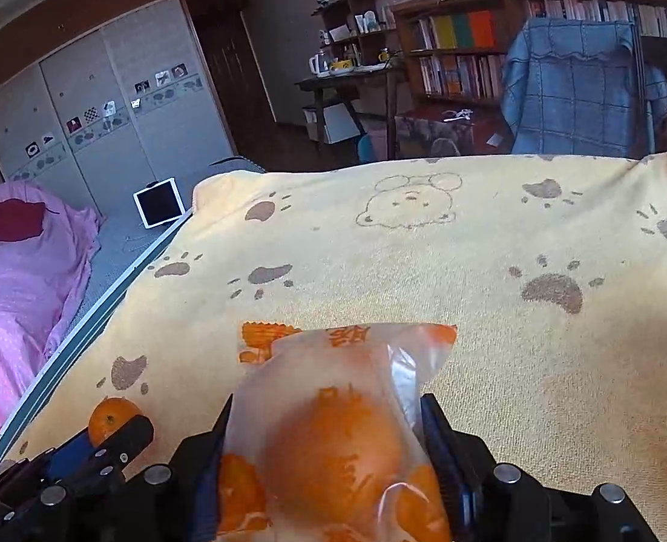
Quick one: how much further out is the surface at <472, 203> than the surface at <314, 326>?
3.5in
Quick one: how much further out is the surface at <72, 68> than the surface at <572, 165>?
86.7in
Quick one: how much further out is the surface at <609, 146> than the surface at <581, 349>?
28.0in
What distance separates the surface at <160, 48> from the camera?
113.9in
